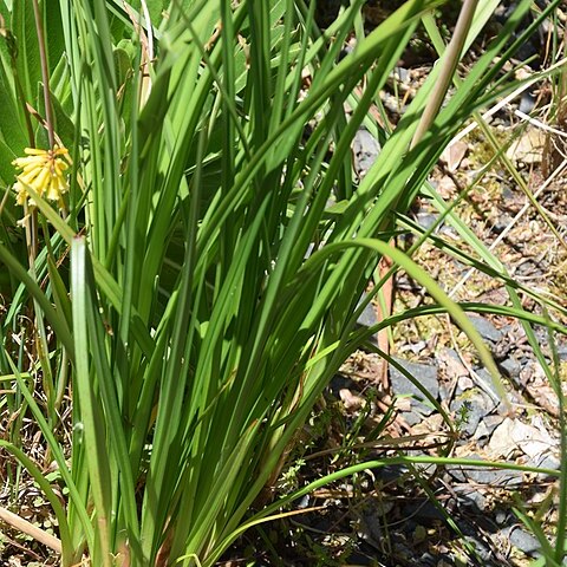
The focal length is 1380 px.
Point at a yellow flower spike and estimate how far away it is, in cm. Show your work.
Location: (41, 174)
Opposite edges: (17, 196), (67, 151)
Size in the image = √((67 − 17)² + (196 − 151)²) = 67 px
Real size ≈ 4.8 cm
Depth = focal length × real size / size in the image = 1380 × 4.8 / 67 = 98.9 cm
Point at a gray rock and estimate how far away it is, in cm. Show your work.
Location: (486, 475)
Opposite edges: (448, 469), (521, 480)
Size in the image = √((521 − 448)² + (480 − 469)²) = 74 px
Real size ≈ 6.9 cm
Depth = focal length × real size / size in the image = 1380 × 6.9 / 74 = 128.7 cm
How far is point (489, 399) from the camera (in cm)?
135.1
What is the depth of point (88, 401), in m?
0.871
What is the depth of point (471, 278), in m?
1.461
